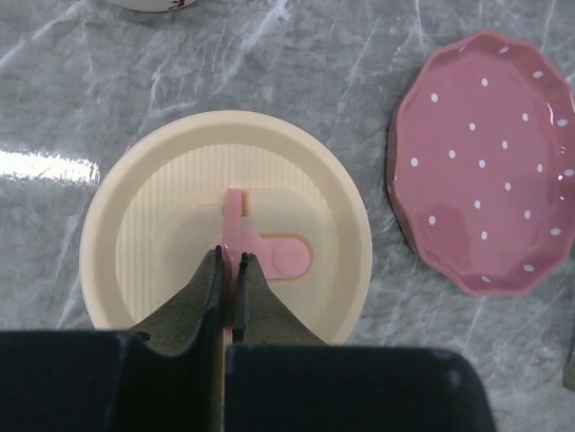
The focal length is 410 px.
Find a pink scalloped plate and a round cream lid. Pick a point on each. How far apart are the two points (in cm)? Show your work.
Pink scalloped plate: at (487, 162), depth ≈ 31.6 cm
Round cream lid: at (154, 219), depth ≈ 16.2 cm
Offset in the image plane ≈ 22.4 cm
Depth offset = 31.6 − 16.2 = 15.4 cm
Total distance = √(offset in the image plane² + depth offset²) = √(22.4² + 15.4²) = 27.2 cm
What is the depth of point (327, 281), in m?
0.176
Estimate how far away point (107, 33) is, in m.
0.232
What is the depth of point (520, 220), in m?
0.328
